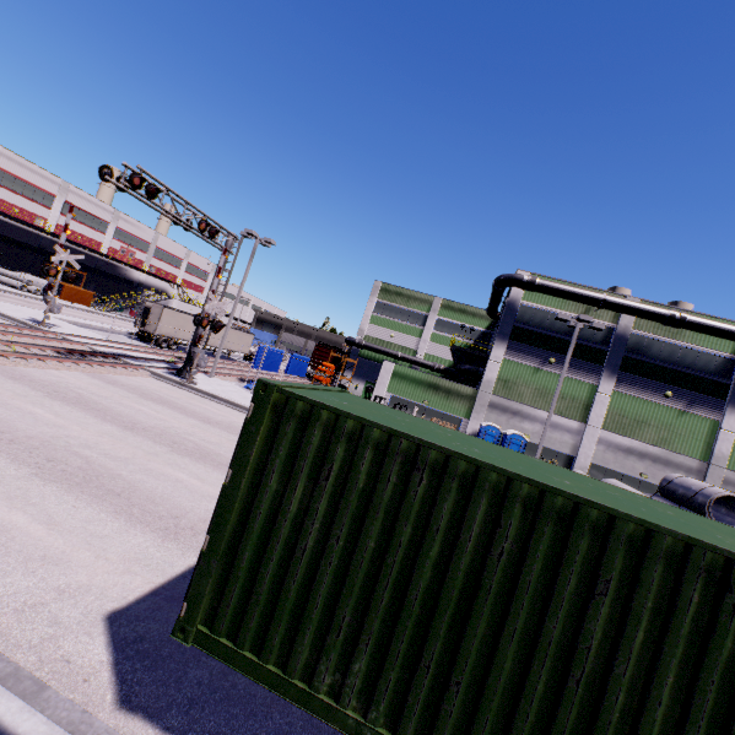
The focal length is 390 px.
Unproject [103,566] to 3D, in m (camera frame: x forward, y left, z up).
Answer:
(6.00, 3.93, -2.96)

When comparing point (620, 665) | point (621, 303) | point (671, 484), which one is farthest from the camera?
point (621, 303)

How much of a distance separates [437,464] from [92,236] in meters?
71.1

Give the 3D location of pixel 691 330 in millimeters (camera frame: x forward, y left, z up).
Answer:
(26504, -22354, 2540)

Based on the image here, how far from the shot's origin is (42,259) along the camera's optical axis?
2077 inches

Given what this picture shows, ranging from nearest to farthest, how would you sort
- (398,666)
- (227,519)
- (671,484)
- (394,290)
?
1. (398,666)
2. (227,519)
3. (671,484)
4. (394,290)

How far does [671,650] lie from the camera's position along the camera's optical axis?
268 cm

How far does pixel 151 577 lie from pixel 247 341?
46097 mm

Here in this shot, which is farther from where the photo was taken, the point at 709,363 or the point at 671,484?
the point at 709,363

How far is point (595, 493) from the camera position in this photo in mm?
3375

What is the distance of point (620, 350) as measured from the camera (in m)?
28.3

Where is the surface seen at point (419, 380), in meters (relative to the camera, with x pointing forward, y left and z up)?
(31.93, -4.22, -1.09)

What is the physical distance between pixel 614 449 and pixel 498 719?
100ft

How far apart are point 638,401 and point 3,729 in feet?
110

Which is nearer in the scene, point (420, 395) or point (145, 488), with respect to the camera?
point (145, 488)

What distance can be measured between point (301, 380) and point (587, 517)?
44.9 m

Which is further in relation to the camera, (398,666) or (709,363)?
(709,363)

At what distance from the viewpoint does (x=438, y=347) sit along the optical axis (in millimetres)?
47643

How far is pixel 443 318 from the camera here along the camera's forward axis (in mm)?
47783

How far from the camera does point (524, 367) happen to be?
30047 mm

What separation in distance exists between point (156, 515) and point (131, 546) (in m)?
1.20

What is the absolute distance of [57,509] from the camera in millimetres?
7029

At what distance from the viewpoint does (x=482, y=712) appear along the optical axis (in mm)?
2943
